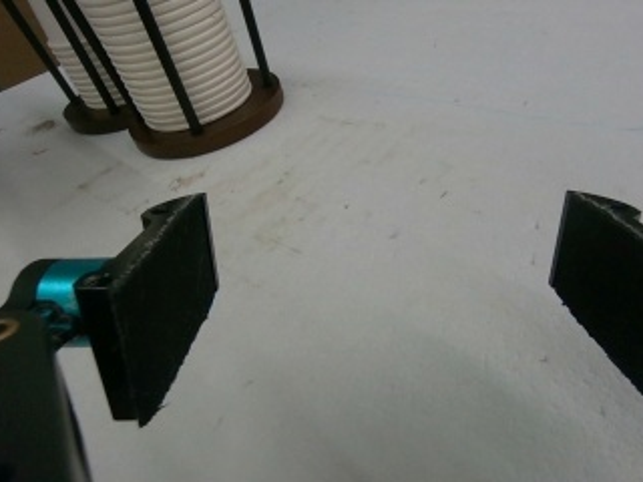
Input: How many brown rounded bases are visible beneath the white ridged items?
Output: Two bases
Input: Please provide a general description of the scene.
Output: The photograph shows a pale, slightly marked surface viewed from close range, with black gripper parts at the left and right. In the upper left, white ridged stacks stand in holders with dark upright rods and brown rounded bases. The rest of the surface is largely empty apart from smudges and small specks.
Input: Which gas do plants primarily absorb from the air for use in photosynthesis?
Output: Plants primarily absorb carbon dioxide from the air for photosynthesis.
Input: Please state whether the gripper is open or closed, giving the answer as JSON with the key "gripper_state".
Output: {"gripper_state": "open"}
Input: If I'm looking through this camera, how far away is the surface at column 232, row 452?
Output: roughly 5.1 inches
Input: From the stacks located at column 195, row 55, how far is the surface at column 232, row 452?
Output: roughly 8.5 inches
